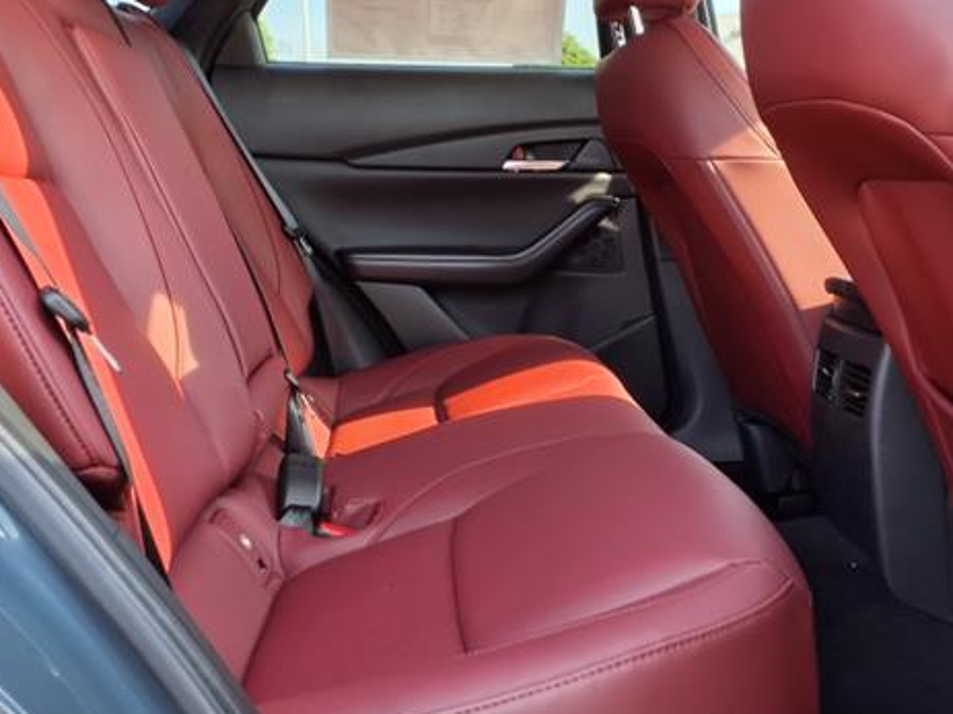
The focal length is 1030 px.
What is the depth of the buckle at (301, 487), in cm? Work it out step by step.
Endpoints: (303, 452), (300, 529)
Actual size ≈ 7.6 cm
Size in the image = √((303 - 300)² + (529 - 452)²) = 77 px
Depth = focal length · actual size / size in the image = 1030 · 7.6 / 77 = 101.7 cm
